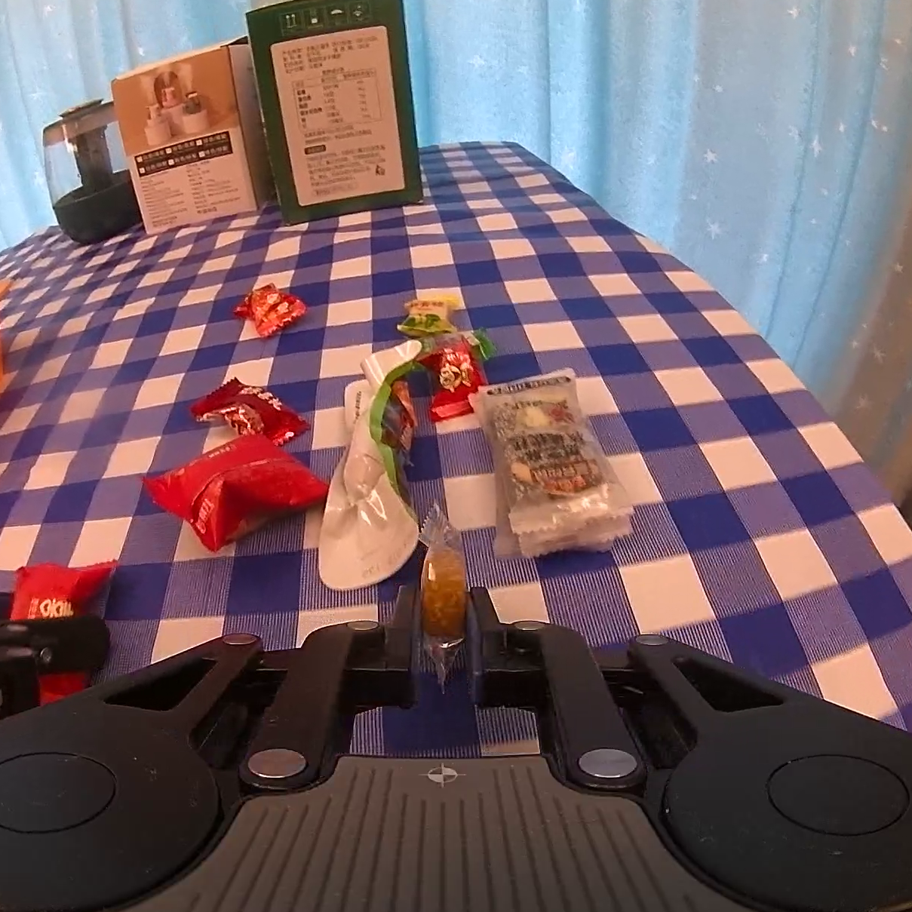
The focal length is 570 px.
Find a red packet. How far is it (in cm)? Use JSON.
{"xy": [239, 486], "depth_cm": 19.4}
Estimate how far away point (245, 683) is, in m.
0.080
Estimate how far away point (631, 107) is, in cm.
62.6
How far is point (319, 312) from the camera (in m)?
0.338
